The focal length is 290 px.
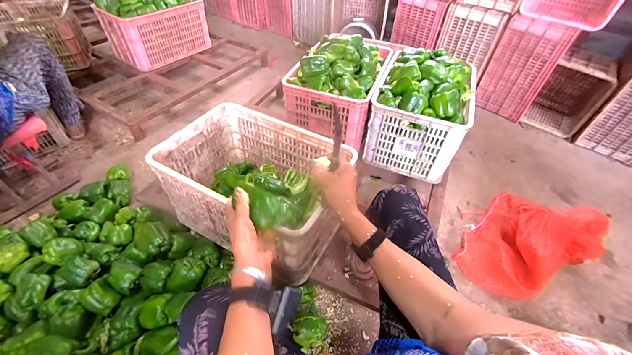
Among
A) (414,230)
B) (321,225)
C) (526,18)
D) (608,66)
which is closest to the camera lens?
(414,230)

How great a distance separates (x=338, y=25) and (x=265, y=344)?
1.859 meters

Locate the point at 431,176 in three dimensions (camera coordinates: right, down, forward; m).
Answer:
(0.439, -0.002, 1.096)

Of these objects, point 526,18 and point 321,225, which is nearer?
point 321,225

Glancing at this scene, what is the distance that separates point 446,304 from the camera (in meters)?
0.427

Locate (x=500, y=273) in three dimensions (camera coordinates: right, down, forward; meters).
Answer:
(0.597, 0.313, 0.932)

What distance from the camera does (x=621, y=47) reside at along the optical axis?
3.384 feet

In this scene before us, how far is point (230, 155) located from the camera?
43.50 inches

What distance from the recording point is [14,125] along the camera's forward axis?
100.3 cm

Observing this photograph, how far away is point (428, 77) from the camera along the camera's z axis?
0.990 meters

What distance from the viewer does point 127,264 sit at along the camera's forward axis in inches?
33.24

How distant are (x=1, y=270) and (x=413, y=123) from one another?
141.1cm

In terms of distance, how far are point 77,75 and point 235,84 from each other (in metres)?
0.907

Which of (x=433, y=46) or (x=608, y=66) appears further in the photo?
(x=433, y=46)

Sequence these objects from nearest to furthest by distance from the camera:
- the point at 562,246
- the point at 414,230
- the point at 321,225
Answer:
the point at 414,230 → the point at 321,225 → the point at 562,246

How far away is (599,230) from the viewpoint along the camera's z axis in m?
0.948

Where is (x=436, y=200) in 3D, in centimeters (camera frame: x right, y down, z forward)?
(44.3, 8.6, 105.9)

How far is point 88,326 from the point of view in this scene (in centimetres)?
81.5

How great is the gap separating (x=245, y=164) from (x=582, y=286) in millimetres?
1185

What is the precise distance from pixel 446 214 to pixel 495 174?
298mm

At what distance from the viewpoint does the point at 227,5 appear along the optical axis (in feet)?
7.580

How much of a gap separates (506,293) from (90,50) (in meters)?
2.512

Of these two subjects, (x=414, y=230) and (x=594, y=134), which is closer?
(x=414, y=230)
